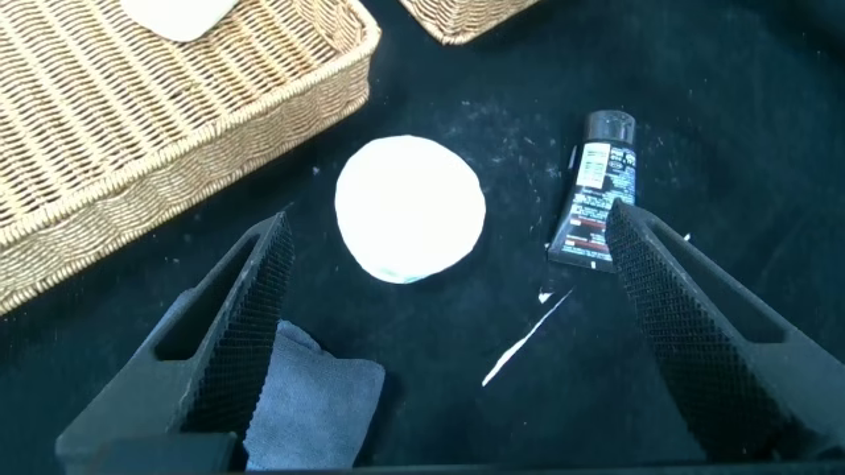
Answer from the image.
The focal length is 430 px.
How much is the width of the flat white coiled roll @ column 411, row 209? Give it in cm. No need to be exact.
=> Approximately 10 centimeters
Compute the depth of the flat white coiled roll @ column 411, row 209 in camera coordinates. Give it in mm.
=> Approximately 292 millimeters
